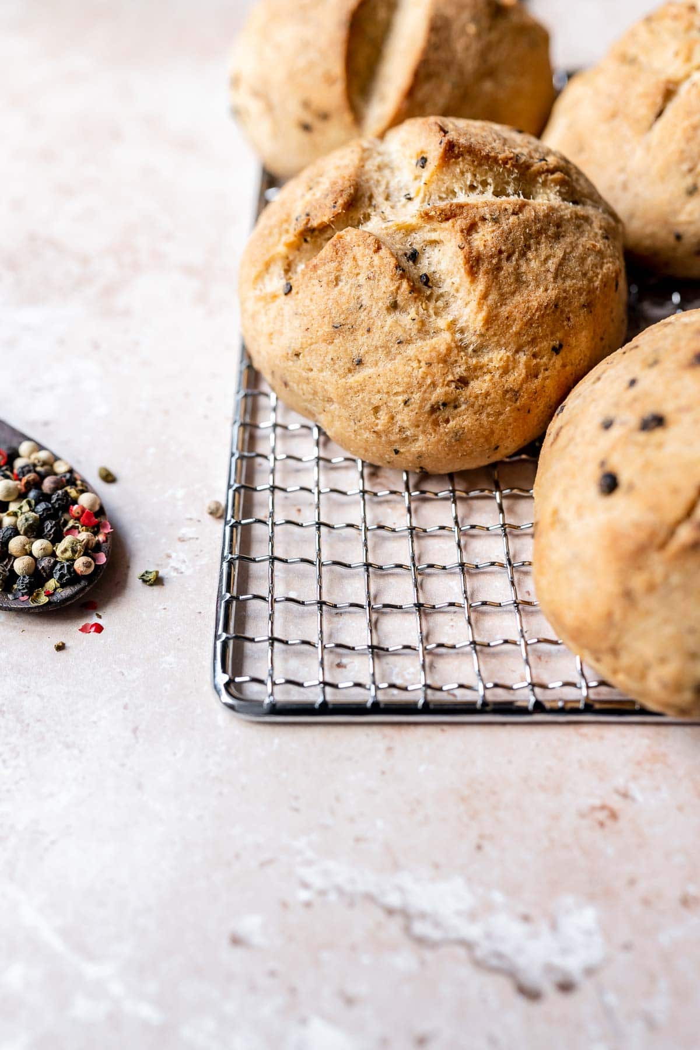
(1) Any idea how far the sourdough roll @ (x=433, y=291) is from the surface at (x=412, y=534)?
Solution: Approximately 0.062 m.
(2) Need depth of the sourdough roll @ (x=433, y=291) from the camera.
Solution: That's 0.275 m.
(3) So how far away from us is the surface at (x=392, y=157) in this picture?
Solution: Its depth is about 0.296 m.
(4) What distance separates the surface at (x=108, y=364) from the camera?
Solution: 0.346 m.
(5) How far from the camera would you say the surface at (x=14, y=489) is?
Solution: It's 0.291 m away.
